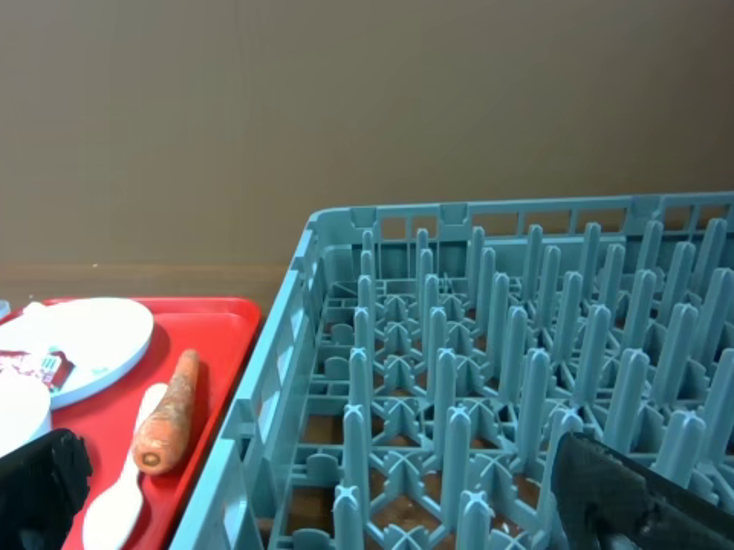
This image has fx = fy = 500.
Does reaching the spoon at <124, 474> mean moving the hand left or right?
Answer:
left
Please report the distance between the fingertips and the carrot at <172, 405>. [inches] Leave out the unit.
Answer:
11.6
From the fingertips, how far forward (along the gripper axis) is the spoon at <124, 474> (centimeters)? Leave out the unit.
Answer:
17.7
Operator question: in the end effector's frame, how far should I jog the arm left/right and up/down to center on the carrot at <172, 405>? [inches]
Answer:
4.3 left and 6.6 down
